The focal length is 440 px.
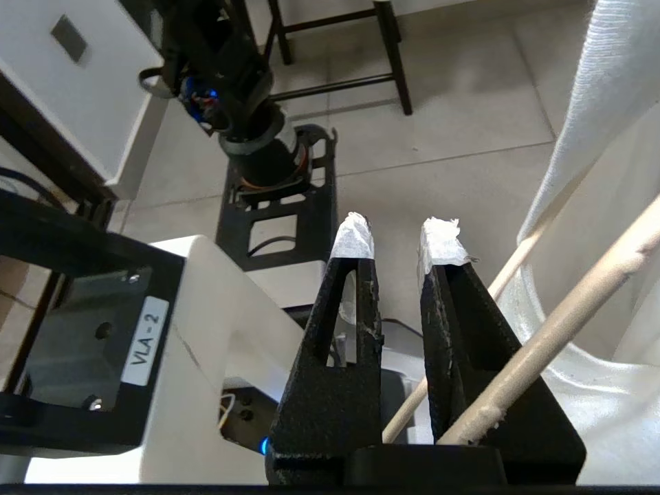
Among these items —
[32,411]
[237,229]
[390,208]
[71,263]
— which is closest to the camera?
[32,411]

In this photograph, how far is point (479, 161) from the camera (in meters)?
1.06

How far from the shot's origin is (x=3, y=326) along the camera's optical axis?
1.16 metres

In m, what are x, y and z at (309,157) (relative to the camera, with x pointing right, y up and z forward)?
(-0.025, 0.111, 0.555)

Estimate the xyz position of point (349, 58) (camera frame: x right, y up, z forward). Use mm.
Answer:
(65, 606, 1424)

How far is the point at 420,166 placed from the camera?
1100mm

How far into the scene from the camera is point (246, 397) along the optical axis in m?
0.46

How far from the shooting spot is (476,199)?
1003 millimetres

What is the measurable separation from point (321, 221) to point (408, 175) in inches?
24.88

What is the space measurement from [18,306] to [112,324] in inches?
47.43

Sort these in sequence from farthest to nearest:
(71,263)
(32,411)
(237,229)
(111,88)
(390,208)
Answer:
(111,88) > (390,208) > (237,229) > (71,263) > (32,411)

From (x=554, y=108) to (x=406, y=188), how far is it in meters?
0.43

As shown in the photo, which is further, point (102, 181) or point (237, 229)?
point (102, 181)

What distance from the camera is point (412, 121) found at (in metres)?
1.19

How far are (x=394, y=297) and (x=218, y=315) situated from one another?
0.70 m

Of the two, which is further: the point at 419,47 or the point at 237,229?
the point at 419,47

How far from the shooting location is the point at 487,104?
1153mm

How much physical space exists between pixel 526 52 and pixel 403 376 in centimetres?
105.6

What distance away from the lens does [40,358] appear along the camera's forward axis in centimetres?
20.2

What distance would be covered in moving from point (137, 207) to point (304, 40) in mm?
802

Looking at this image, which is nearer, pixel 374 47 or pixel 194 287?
pixel 194 287

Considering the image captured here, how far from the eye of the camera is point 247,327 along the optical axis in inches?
11.72

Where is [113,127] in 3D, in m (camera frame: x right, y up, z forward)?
(-0.624, 0.348, 1.324)
